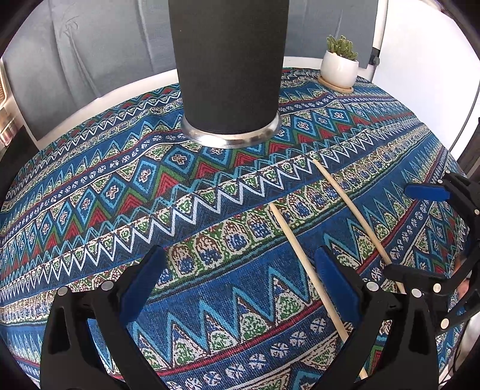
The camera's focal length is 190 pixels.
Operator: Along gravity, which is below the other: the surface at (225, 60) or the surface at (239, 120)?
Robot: surface at (239, 120)
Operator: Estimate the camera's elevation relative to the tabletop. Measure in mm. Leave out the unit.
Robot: 116
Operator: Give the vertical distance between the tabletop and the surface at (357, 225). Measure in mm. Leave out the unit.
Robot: 0
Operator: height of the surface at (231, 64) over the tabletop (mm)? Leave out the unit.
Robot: 78
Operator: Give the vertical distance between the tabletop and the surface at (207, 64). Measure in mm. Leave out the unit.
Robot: 78
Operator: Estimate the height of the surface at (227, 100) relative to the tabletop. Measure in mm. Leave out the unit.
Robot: 45
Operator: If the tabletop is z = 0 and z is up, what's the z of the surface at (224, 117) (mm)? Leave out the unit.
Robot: 28
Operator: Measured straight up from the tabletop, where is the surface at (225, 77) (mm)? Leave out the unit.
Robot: 66
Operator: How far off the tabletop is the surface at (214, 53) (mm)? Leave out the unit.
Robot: 88
